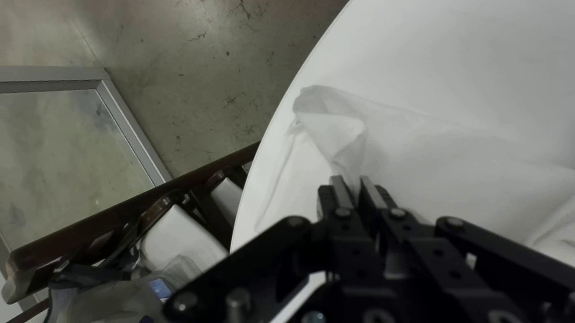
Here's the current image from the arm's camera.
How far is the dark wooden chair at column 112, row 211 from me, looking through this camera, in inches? 22.6 in.
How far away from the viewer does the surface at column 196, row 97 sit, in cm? 126.4 cm.
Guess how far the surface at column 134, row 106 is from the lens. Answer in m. 1.436 m.
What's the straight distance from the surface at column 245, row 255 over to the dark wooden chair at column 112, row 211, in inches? 21.9 in.
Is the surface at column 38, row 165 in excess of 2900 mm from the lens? Nope.
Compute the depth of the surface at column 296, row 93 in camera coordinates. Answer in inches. 10.7 in.
